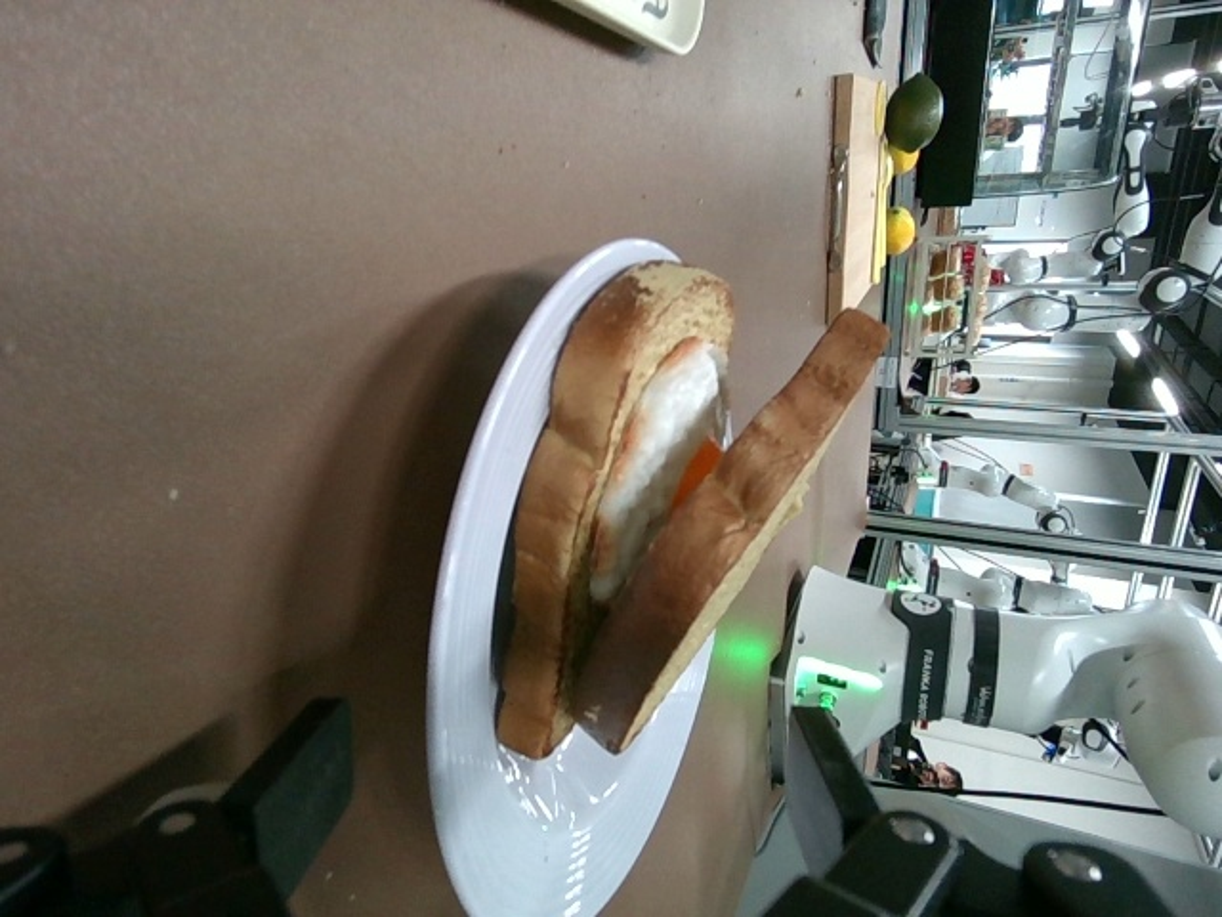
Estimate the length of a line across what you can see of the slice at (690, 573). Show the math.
Physical size ≈ 16.0 cm
Opposite edges: (584, 727), (869, 318)
Apparent size = √((869 - 584)² + (727 - 318)²) = 499 px
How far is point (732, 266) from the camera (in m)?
0.436
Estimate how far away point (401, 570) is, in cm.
19.0
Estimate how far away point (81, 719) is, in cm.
12.0
